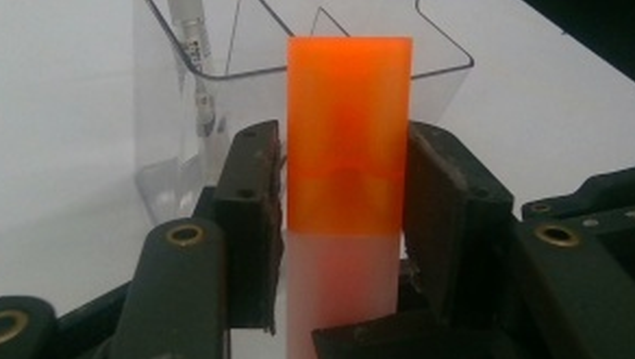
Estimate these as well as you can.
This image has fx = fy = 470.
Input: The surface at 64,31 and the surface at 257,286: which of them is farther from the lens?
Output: surface at 64,31
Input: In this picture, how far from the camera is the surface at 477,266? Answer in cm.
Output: 7.5
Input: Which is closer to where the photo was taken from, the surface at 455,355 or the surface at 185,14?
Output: surface at 455,355
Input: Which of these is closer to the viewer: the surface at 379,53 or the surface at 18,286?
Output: surface at 379,53
